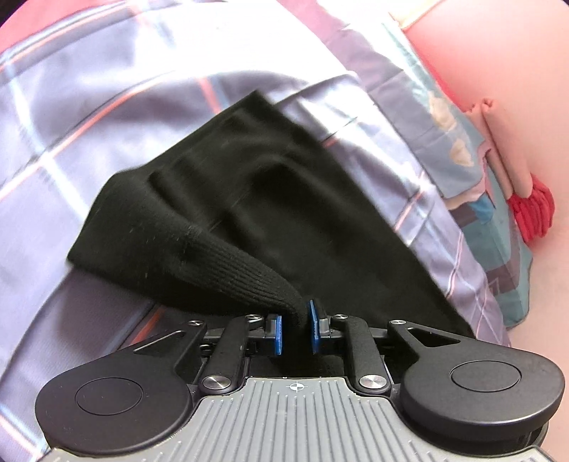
The spot at pixel column 485, row 257: how much farther than the plaid bedsheet at column 89, row 117? Give it in centimeters.
68.0 cm.

If I drew a straight line from the plaid bedsheet at column 89, row 117 to the black pants at column 255, row 199, how long would it be? Give it in centimeters.
17.4 cm.

What's the straight distance from the spot at pixel column 180, row 126 over to the spot at pixel column 486, row 164? Give it in centimeters.
118.5 cm.

the depth at the black pants at column 255, row 199? Give it in centimeters.
23.8 cm.

Guess how far the spot at pixel column 453, row 134 is from the lens. Give it in centimeters.
71.7 cm.

ok so the spot at pixel column 180, row 151 and the spot at pixel column 313, row 207, which one is further away from the camera in this shot
The spot at pixel column 313, row 207.

